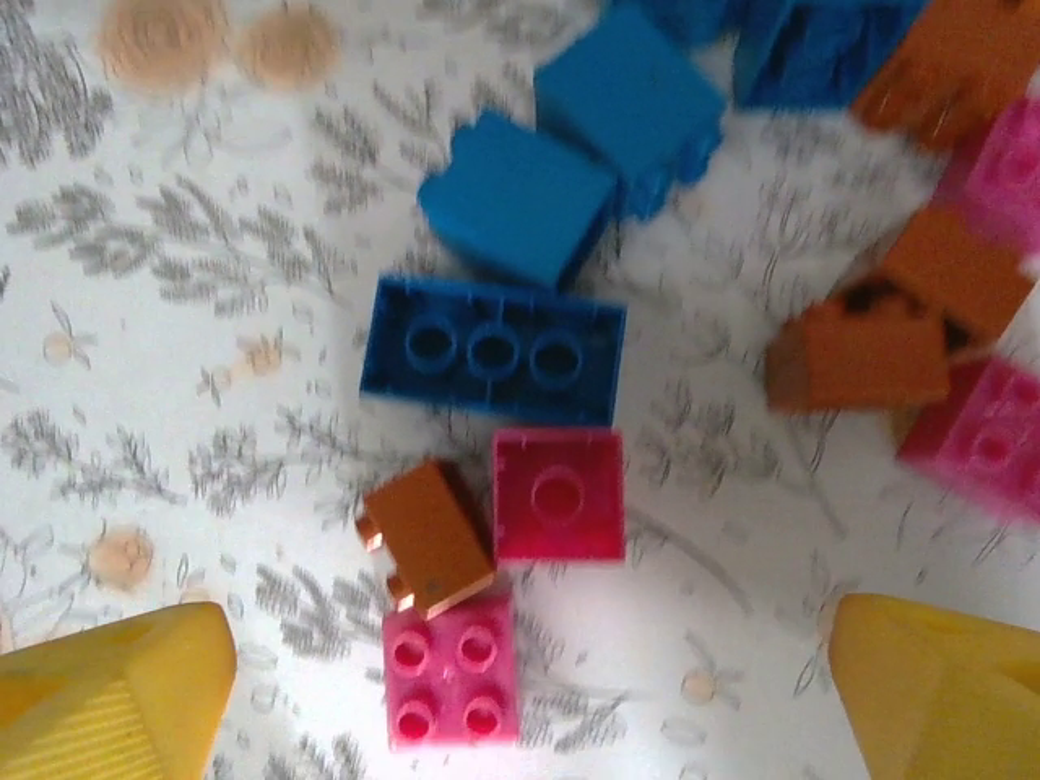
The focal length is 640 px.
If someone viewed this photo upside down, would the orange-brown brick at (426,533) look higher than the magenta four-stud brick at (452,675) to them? no
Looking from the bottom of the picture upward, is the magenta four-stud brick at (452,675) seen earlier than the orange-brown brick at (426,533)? yes
